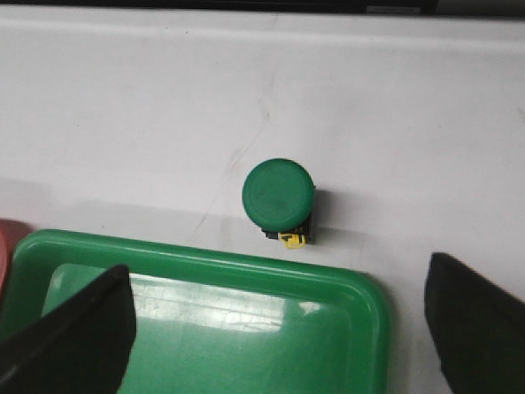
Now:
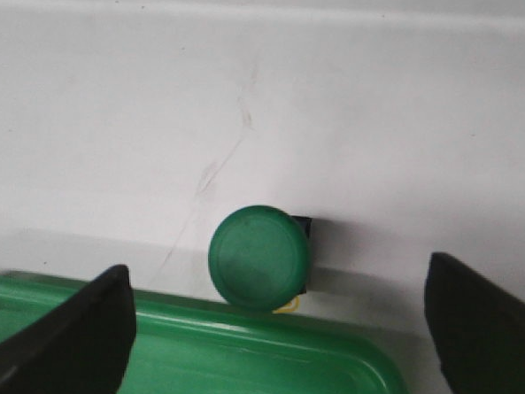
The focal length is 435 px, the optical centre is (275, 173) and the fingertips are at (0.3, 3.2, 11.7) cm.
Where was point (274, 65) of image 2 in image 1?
[287, 76]
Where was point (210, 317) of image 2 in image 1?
[233, 257]
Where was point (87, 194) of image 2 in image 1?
[138, 173]
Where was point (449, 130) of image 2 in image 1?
[423, 124]
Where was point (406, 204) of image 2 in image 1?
[391, 179]
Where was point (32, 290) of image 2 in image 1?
[97, 240]
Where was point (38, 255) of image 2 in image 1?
[99, 220]
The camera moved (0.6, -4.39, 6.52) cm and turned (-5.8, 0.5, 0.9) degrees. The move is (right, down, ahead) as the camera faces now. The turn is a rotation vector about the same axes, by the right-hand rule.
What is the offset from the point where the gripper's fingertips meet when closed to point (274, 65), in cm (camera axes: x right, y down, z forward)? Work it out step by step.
Same point in image 1: (287, 76)
Lens distortion: small
Without the rotation = (287, 76) rotated by (5.8, -0.5, -0.9) degrees = (282, 28)
Disparity in y = 28 − 65 = -37 px
Pixels from centre = 28 − 173 = -145 px
Depth = (focal length × move down − pixels from centre × move ahead) / disparity = (435 × (-4.39) − (-145) × 6.52) / (-37) = (-1909.65 − (-945.4)) / (-37) = -964.25 / (-37) = 26.1 cm
Right of the camera = (x − centre x) × depth / focal length = (274 − 275) × 26.1 / 435 = -0.1 cm
Down from the camera = (y − centre y) × depth / focal length = (65 − 173) × 26.1 / 435 = -6.5 cm
From the fingertips = (right, down, depth) − fingertips = (-0.1, -6.5, 26.1) − (0.3, 3.2, 11.7) = (-0.4, -9.7, 14.4) cm
Between the fingers? no
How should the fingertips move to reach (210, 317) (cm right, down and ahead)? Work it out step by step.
Same point in image 1: (233, 257)
Lens distortion: small
Without the rotation = (233, 257) rotated by (5.8, -0.5, -0.9) degrees = (231, 213)
Disparity in y = 213 − 317 = -104 px
Pixels from centre = 213 − 173 = 40 px
Depth = (focal length × move down − pixels from centre × move ahead) / disparity = (435 × (-4.39) − 40 × 6.52) / (-104) = (-1909.65 − 260.8) / (-104) = -2170.45 / (-104) = 20.9 cm
Right of the camera = (x − centre x) × depth / focal length = (210 − 275) × 20.9 / 435 = -3.1 cm
Down from the camera = (y − centre y) × depth / focal length = (317 − 173) × 20.9 / 435 = 6.9 cm
From the fingertips = (right, down, depth) − fingertips = (-3.1, 6.9, 20.9) − (0.3, 3.2, 11.7) = (-3.4, 3.7, 9.2) cm
Between the fingers? no
